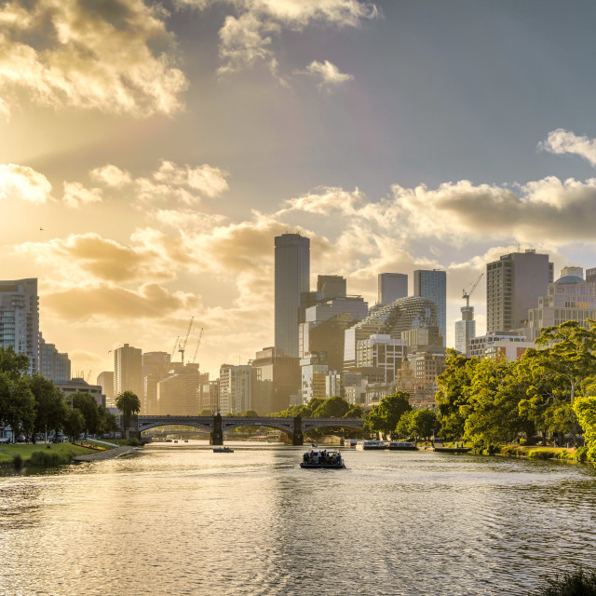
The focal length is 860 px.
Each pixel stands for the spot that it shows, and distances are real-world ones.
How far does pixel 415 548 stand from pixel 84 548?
23.5 meters

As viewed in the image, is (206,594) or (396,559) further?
(396,559)

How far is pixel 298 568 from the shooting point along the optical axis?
53.6m

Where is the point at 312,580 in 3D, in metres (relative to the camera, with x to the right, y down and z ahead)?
(0.84, 16.44, 49.94)

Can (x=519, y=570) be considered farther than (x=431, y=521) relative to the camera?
No

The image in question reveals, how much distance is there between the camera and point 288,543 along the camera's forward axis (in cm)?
6353

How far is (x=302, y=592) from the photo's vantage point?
46938mm

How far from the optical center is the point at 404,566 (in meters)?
53.9

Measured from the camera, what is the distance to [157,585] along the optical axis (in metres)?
49.2

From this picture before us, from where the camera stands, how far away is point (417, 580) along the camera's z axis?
49812mm

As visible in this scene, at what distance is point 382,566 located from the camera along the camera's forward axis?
2125 inches

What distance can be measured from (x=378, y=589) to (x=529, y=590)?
8.16 m

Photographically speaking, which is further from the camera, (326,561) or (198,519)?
(198,519)

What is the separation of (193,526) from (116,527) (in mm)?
6305

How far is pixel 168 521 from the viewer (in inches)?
2985

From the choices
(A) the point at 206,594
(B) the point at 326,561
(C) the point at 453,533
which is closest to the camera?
(A) the point at 206,594

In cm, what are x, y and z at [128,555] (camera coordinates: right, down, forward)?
(-1154, 1758, 5859)

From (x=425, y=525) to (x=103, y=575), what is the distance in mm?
30247

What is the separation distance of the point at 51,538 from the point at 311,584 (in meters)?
25.1

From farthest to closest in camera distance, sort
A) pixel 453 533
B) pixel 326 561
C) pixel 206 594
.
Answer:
1. pixel 453 533
2. pixel 326 561
3. pixel 206 594

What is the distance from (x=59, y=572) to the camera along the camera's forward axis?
52.8m

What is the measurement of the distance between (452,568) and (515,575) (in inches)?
163

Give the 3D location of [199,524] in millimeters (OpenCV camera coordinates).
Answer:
(-8405, 19399, 73438)
